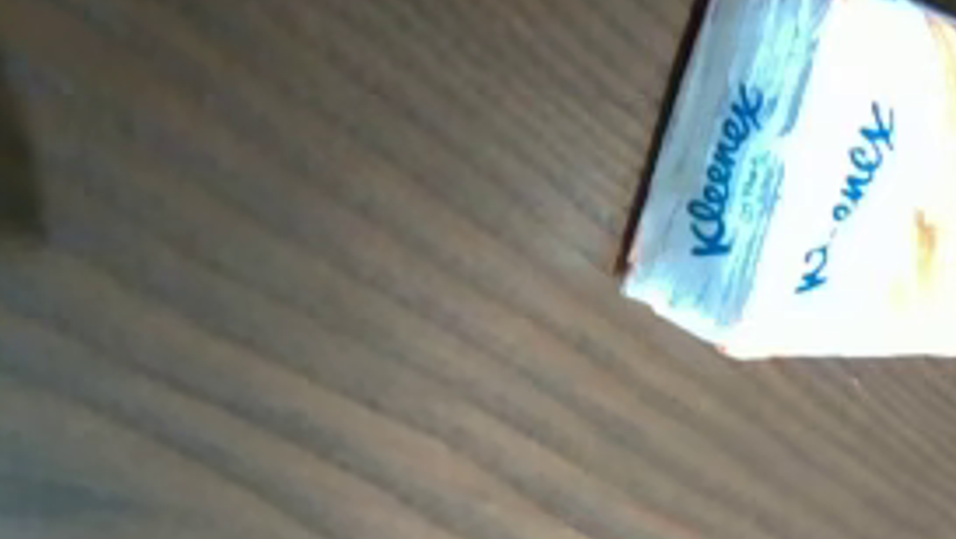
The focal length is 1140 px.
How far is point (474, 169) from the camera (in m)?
0.15
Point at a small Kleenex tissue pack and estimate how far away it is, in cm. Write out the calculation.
Position in the image: (870, 134)
Opposite edges: (803, 354), (913, 0)
Size in the image = sqrt((913 - 803)^2 + (354 - 0)^2) = 371 px
True size: about 5.1 cm
Distance from the camera = focal length * true size / size in the image = 1140 * 5.1 / 371 = 15.7 cm
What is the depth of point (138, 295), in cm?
13.1
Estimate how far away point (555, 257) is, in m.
0.17
